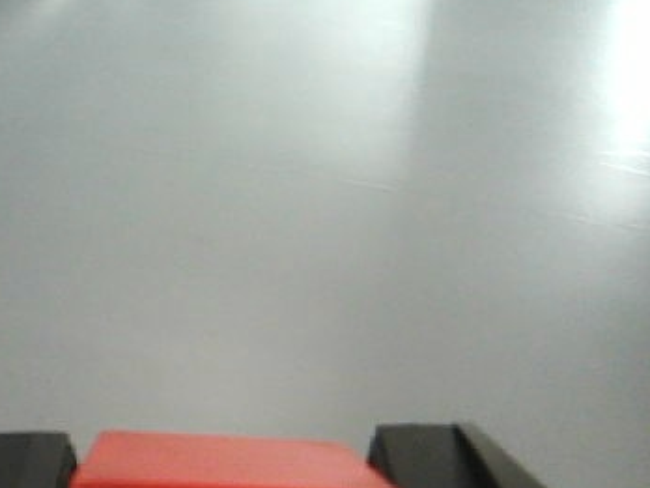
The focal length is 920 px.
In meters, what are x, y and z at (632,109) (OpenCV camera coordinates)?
(0.730, -0.324, 2.334)

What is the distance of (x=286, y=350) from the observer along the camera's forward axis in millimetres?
1598

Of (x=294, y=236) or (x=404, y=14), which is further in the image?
(x=404, y=14)

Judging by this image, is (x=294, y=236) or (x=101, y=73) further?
(x=101, y=73)

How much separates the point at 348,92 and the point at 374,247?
63.6 cm

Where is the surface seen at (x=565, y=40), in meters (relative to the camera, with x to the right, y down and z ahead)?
(0.650, -0.558, 2.634)

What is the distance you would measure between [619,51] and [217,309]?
4.837 feet

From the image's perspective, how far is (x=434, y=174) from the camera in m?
2.067

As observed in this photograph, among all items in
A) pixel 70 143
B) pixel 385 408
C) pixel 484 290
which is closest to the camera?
pixel 385 408

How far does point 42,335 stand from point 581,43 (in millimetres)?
1722

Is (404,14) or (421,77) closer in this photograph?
(421,77)

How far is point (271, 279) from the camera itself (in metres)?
1.749

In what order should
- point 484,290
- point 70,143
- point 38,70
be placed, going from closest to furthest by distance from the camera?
1. point 484,290
2. point 70,143
3. point 38,70

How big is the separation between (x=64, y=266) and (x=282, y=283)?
1.378 ft

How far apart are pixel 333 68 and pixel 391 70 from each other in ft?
0.491

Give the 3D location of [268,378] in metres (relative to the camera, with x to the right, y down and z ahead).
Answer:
(-0.093, 0.224, 1.542)

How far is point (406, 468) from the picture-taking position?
0.358 ft

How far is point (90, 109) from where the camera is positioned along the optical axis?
2.216 m

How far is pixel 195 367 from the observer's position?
1.548m

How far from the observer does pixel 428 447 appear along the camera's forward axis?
0.374 feet

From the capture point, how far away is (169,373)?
1.532 meters

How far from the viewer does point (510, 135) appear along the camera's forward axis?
2.213 meters

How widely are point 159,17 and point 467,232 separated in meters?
1.238
